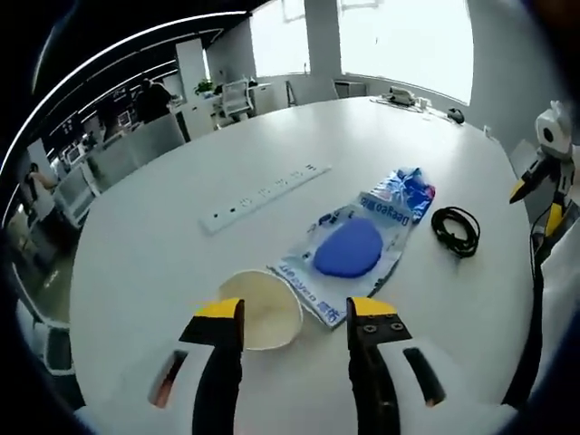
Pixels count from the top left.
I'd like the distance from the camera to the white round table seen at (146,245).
approx. 28.5 centimetres

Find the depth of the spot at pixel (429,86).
approx. 138.4 centimetres

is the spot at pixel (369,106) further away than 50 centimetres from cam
yes

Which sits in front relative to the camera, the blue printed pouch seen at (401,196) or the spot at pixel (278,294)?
the spot at pixel (278,294)

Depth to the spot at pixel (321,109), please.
approx. 86.4 centimetres

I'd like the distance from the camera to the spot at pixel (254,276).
approx. 15.2 centimetres

